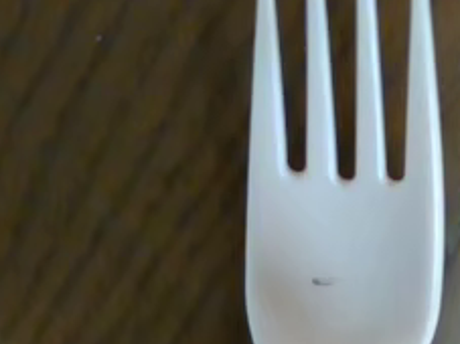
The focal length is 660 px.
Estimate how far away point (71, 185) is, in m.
0.088
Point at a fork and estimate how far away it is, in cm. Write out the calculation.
Pixel: (343, 233)
Opposite edges: (246, 284), (440, 284)
Size in the image = 440 - 246 = 194 px
Real size ≈ 2.5 cm
Distance from the camera = focal length · real size / size in the image = 660 · 2.5 / 194 = 8.5 cm
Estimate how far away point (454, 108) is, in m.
0.082
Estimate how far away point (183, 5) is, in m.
0.081
